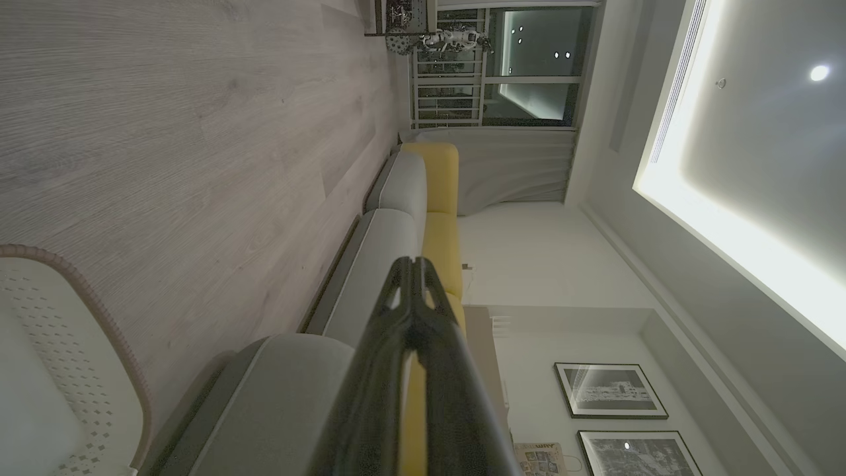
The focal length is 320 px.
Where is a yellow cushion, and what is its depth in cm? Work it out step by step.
Pixel: (439, 153)
Endpoints: (430, 143), (430, 211)
Size in pixels = 211 - 143 = 68 px
True size ≈ 64.1 cm
Distance = focal length × true size / size in pixels = 320 × 64.1 / 68 = 301.6 cm
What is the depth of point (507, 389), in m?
2.185
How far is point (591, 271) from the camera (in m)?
2.940
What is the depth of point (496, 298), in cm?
256.1
